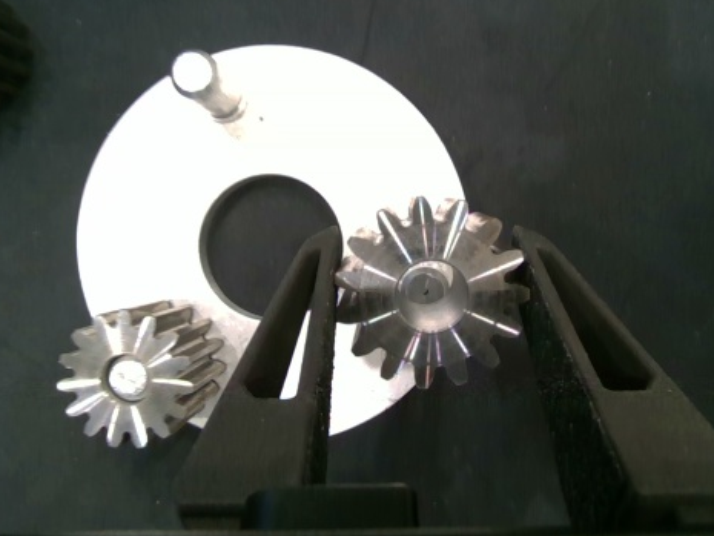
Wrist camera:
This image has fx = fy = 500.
Query: Does the seated gear at <129, 378> or the disc at <148, 205> sit farther from the camera?
A) the seated gear
B) the disc
Result: B)
Query: At what distance from the camera does the bare pin at <192, 69> appear?
A) 8.6 centimeters
B) 14.8 centimeters
Result: B)
Query: what depth is point <688, 261> at
A) 16.7 centimeters
B) 9.3 centimeters
Result: A)
Query: How far would I have to move to get from the bare pin at <192, 69> to the seated gear at <129, 378> in a straight line?
A) 6.1 centimeters
B) 14.7 centimeters
C) 9.5 centimeters
Result: C)
Query: Checking: how far is point <0, 51> from my camera right now?
A) 31.8 centimeters
B) 18.0 centimeters
Result: B)
Query: Is point <244, 169> located more distant from the camera compared to point <650, 386>?
A) Yes
B) No
Result: A)
